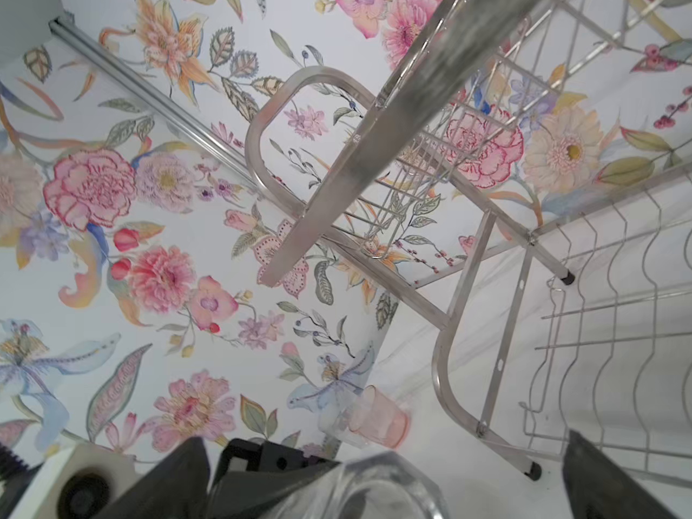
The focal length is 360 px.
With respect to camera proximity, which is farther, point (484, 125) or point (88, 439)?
point (88, 439)

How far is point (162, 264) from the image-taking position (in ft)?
2.60

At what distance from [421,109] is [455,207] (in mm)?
627

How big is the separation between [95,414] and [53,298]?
8.19 inches

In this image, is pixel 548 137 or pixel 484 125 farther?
pixel 484 125

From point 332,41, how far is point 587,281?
1.606 feet

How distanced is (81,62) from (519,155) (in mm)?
919

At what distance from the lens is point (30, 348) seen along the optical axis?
679mm

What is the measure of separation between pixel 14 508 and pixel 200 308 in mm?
674

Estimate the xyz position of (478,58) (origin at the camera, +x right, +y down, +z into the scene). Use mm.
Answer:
(31, -44, 82)

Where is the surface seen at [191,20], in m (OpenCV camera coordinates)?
(-0.270, -0.400, 0.669)

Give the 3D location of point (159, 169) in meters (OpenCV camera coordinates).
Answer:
(-0.402, -0.186, 0.838)

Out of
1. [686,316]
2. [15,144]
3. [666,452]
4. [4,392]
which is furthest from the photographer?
[15,144]

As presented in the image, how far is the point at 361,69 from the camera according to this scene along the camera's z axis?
0.57 meters

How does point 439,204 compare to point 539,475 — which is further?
point 439,204

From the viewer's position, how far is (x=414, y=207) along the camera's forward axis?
0.75 metres

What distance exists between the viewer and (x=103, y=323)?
72.8 centimetres

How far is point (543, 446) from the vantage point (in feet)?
1.20

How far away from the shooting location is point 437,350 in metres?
0.35

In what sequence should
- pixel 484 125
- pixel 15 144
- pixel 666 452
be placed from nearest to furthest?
pixel 666 452, pixel 484 125, pixel 15 144

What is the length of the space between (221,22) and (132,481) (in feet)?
2.21

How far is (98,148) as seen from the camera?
80.0 centimetres

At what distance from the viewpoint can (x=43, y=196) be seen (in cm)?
74.3
